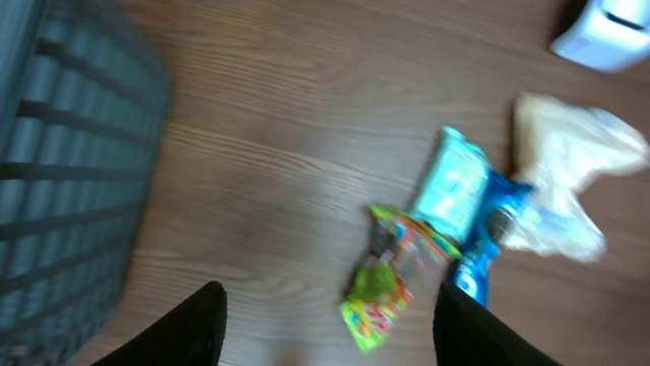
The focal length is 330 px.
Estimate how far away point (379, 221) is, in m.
0.392
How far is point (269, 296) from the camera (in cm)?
42.2
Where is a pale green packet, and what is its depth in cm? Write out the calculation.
Location: (448, 201)
Edges: (436, 229), (471, 143)
Apparent size = √((471 − 436)² + (229 − 143)²) = 93 px
Actual size ≈ 11.6 cm
Depth = focal length × actual size ÷ apparent size = 330 × 11.6 ÷ 93 = 41.2 cm
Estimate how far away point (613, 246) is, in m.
0.456
